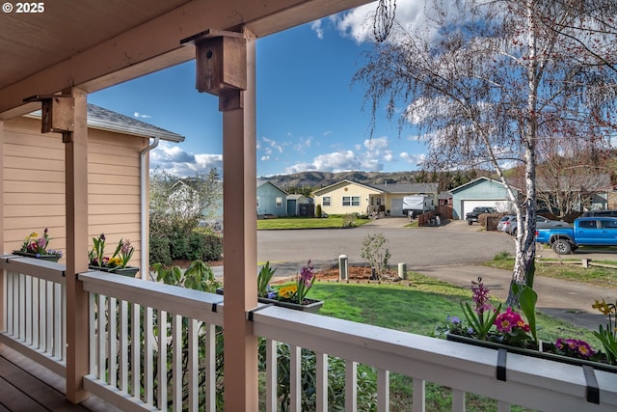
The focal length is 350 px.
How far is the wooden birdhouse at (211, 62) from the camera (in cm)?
143.0
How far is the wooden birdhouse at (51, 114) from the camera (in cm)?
224.2
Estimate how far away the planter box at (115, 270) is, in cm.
250.2
